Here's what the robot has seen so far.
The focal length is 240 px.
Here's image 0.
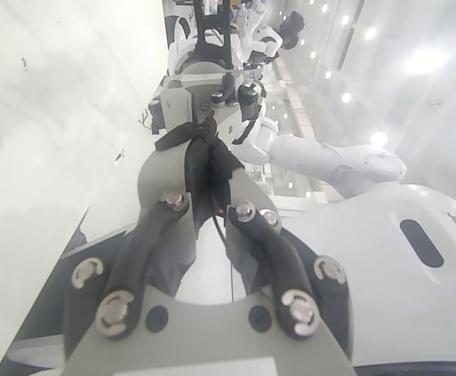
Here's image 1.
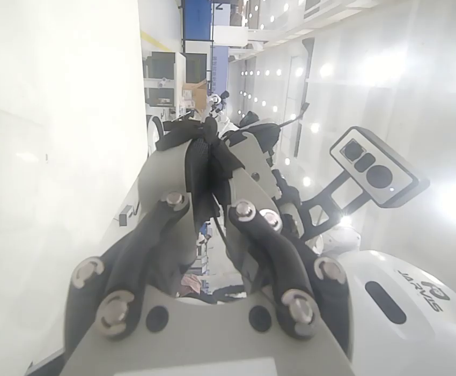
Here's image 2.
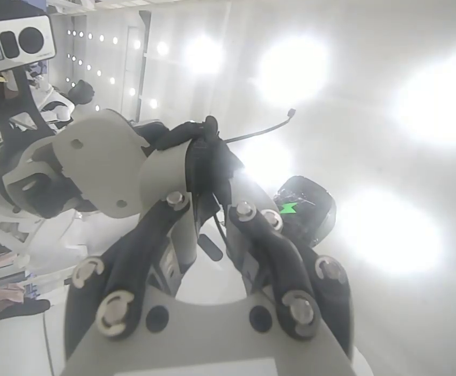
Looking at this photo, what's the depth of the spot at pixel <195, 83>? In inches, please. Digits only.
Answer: 204.1
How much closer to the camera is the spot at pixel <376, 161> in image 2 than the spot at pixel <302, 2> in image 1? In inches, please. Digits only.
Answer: 81.4
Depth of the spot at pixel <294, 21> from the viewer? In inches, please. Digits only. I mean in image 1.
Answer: 220.6
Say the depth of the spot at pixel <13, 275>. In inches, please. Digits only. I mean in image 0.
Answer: 9.6
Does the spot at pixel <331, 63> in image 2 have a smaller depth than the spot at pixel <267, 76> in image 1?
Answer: Yes.
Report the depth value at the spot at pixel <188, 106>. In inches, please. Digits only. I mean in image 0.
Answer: 7.0
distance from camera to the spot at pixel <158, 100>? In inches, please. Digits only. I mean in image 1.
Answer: 101.9
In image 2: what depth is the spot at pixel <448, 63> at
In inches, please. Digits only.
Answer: 99.1
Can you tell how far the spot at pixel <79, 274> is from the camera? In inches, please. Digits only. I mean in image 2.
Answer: 3.0
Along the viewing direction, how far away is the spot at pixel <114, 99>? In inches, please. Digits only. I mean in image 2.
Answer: 241.4
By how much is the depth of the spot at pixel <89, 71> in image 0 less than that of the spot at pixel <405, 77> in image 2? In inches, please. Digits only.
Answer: 98.1
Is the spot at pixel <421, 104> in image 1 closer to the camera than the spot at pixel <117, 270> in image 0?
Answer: No.
